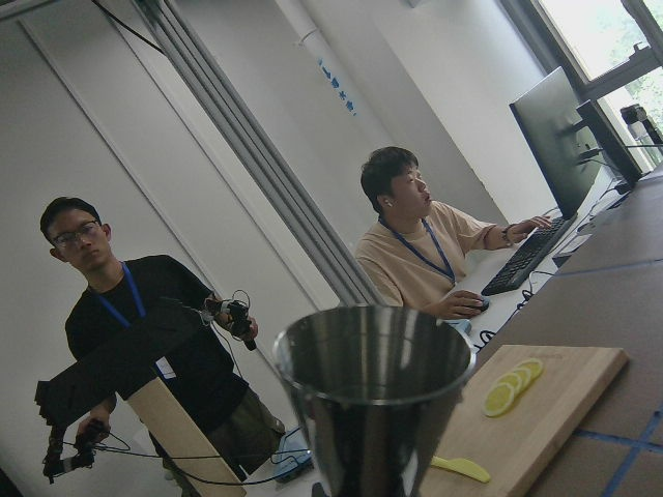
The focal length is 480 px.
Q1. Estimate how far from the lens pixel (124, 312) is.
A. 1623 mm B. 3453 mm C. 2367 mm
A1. A

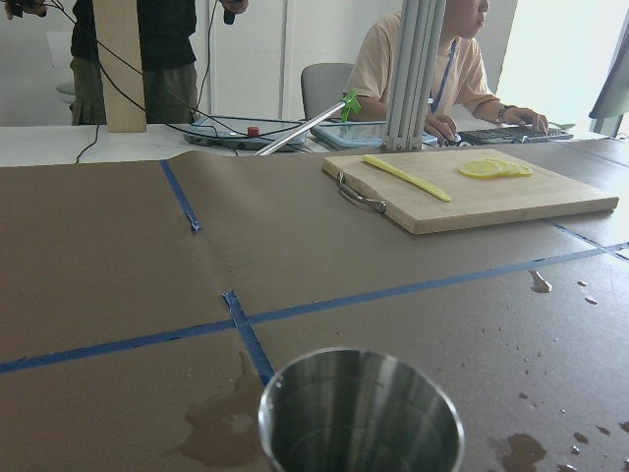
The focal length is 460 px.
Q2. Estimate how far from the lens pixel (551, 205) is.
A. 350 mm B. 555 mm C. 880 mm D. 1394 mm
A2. B

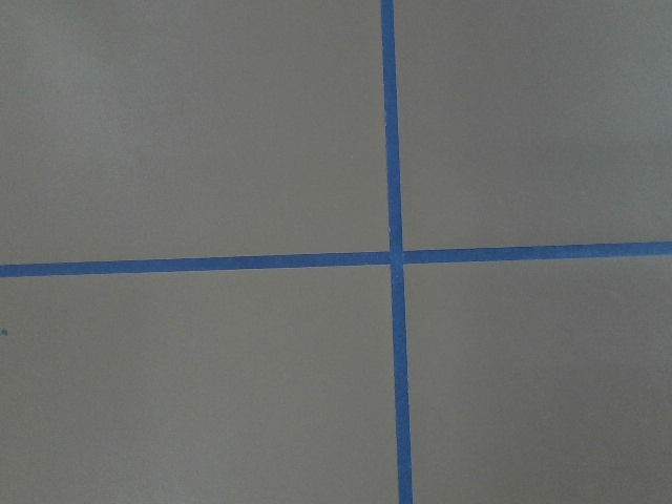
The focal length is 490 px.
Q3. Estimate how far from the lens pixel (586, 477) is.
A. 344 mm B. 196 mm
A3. A

